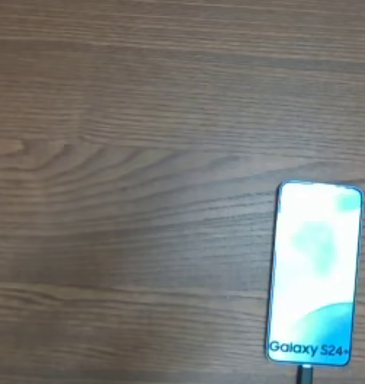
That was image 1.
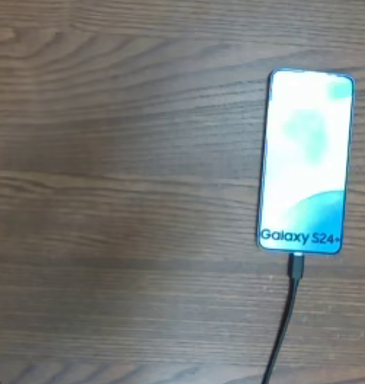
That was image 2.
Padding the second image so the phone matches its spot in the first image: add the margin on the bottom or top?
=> top
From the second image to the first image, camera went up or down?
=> up
